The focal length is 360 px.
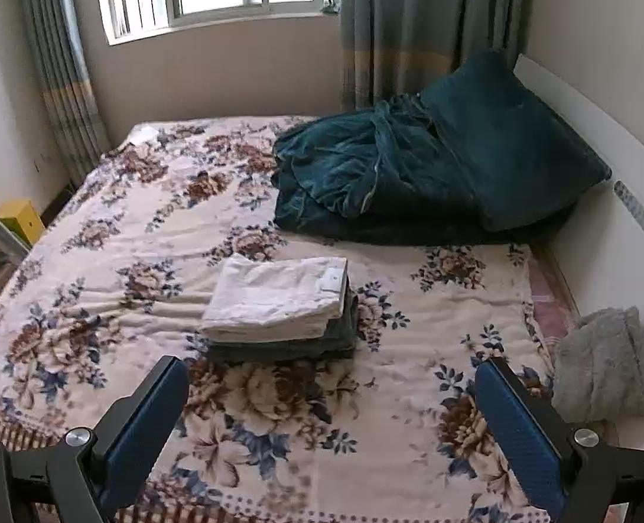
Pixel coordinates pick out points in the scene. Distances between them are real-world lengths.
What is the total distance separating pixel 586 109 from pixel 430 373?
3.227 feet

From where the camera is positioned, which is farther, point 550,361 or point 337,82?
point 337,82

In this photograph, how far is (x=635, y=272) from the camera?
64.4 centimetres

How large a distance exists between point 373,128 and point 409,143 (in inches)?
6.17

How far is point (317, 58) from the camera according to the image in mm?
1602

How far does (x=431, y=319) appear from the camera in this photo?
0.835 meters

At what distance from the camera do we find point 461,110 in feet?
3.531

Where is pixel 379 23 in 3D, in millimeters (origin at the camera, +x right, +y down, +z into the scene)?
(253, -1068, 1368)

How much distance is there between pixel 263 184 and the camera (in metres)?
1.228

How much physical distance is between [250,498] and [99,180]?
4.532ft

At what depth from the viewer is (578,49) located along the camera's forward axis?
2.927 feet

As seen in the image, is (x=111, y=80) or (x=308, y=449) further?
(x=111, y=80)

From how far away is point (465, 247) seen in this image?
1.008 metres

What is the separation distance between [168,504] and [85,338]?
1.582 ft

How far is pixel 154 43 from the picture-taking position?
5.116 ft

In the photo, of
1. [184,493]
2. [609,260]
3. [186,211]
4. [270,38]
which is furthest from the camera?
[270,38]

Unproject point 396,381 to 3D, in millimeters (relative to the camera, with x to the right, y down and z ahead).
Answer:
(155, 253, 725)

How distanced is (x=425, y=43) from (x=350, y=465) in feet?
5.613

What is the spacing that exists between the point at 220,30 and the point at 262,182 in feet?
3.251

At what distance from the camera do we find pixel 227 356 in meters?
0.751

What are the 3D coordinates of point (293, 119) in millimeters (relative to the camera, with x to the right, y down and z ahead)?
(-133, -656, 1593)

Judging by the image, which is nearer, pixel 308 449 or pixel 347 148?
pixel 308 449

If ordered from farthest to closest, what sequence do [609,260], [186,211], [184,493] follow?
[186,211] > [609,260] > [184,493]
